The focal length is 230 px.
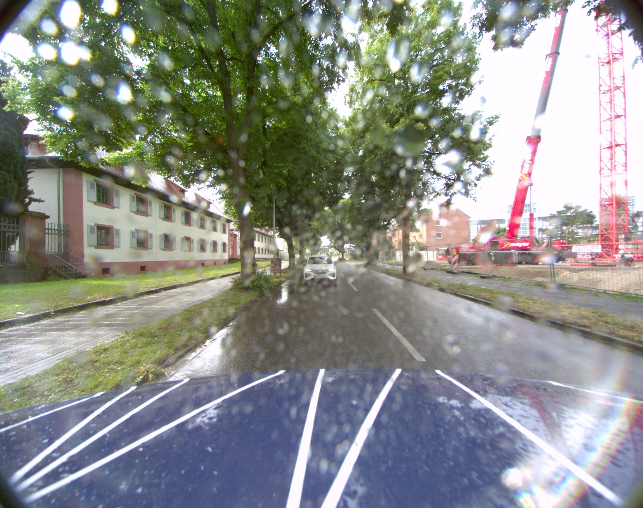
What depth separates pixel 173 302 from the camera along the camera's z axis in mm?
7445

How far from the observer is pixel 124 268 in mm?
17280

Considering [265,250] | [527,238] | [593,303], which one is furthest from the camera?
[265,250]

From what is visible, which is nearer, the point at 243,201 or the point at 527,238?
the point at 243,201

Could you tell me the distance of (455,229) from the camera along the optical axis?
48.3m

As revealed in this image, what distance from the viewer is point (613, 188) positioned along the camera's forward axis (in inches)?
1377

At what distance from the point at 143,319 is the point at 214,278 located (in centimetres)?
804

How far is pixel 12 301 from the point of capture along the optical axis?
6.49 meters

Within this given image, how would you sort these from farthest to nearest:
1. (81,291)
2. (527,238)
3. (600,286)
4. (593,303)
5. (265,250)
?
(265,250) > (527,238) > (600,286) > (81,291) > (593,303)

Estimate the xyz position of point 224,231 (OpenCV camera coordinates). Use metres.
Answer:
(-15.36, -3.94, 35.42)

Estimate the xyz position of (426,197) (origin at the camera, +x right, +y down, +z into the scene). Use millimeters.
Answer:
(7836, -4463, 16993)

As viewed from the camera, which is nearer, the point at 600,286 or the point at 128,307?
the point at 128,307

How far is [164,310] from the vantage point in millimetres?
6354

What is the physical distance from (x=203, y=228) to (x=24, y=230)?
675 inches

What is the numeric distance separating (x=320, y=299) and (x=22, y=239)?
63.0 feet

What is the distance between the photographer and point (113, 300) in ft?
23.0

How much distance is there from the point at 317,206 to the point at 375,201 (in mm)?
9206

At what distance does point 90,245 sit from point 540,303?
2321 centimetres

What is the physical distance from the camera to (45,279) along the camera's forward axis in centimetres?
1230

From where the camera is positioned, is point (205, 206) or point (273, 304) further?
point (205, 206)

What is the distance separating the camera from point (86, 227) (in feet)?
47.7

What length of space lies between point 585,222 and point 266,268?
306 feet

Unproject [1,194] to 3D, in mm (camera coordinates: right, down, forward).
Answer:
(-14952, -2878, 10502)
